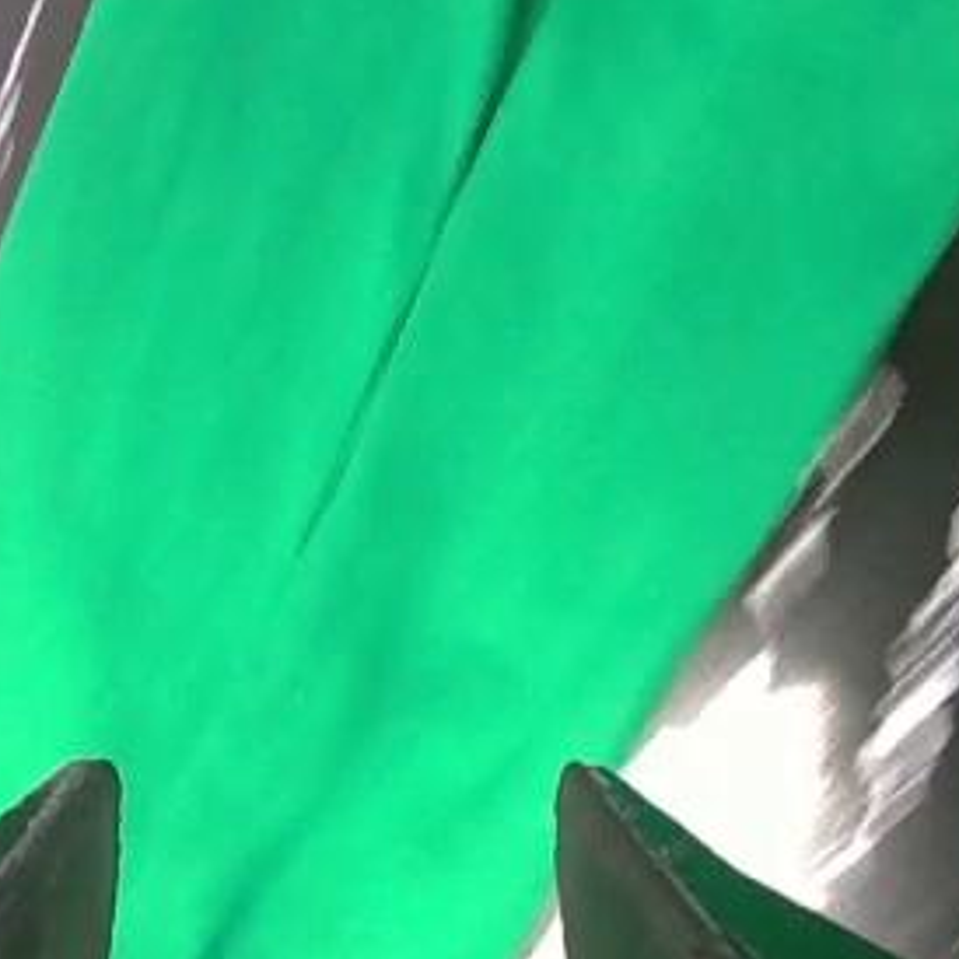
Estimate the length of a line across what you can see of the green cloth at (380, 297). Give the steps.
Physical size ≈ 20.8 cm
Endpoints: (62, 97), (761, 538)
Size in pixels = √((761 - 62)² + (538 - 97)²) = 826 px
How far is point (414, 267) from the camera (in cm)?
32.4
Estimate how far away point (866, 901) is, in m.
0.32
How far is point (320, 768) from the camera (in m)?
0.36
